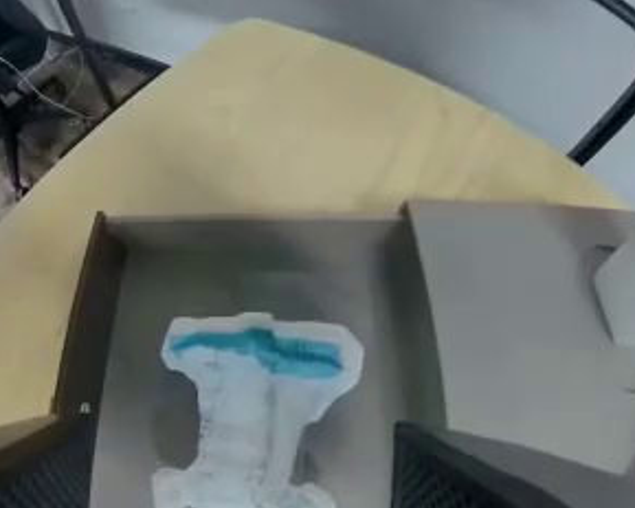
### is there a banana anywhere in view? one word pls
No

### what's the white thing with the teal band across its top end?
looks like an open diaper

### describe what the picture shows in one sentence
A white diaper with a teal strip lies unfolded in an open cardboard box on a light wooden table, with dark textured gripper fingers at the bottom edge.

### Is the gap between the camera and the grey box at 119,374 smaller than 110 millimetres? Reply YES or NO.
NO.

